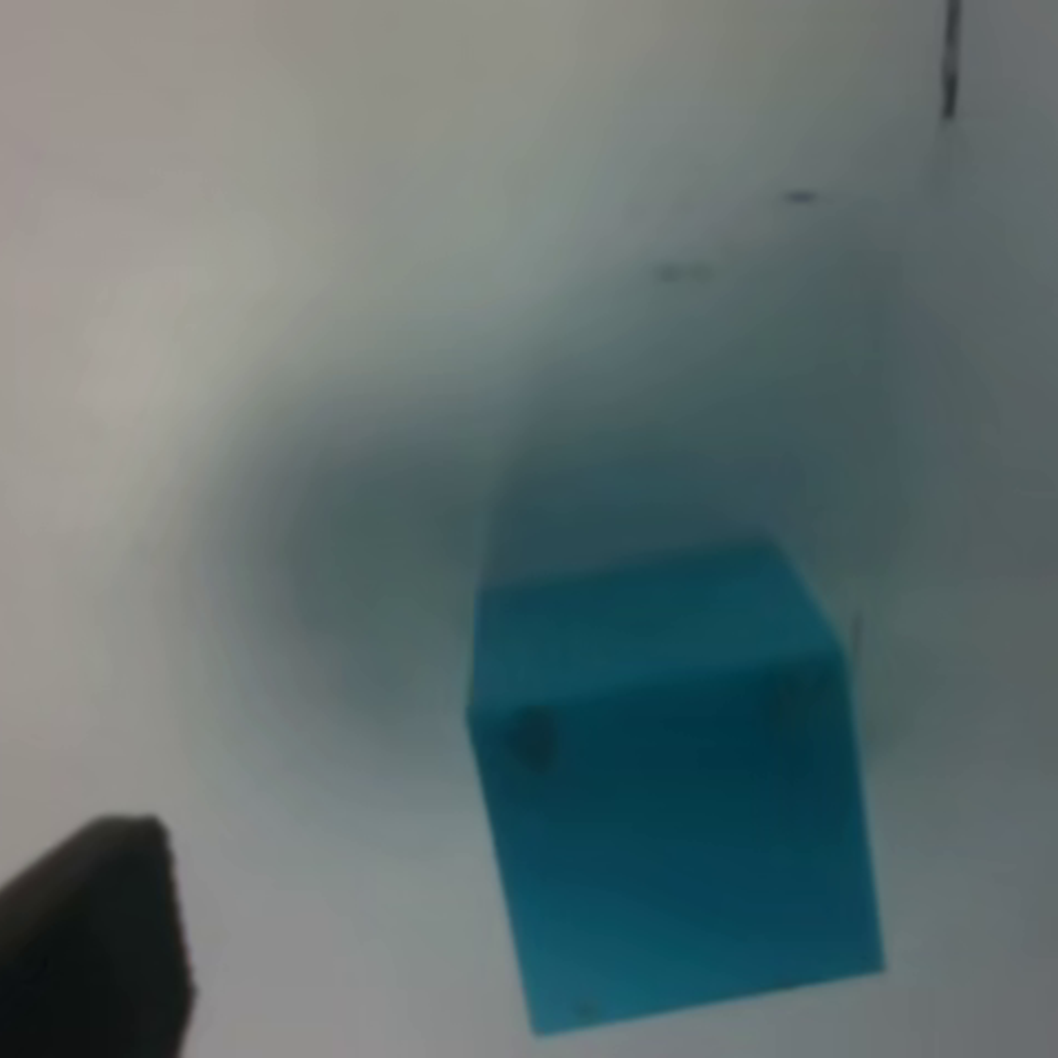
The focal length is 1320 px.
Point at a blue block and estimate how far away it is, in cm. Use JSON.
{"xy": [662, 728], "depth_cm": 13.8}
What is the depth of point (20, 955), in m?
0.09
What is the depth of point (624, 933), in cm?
14.3
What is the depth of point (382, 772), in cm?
17.6
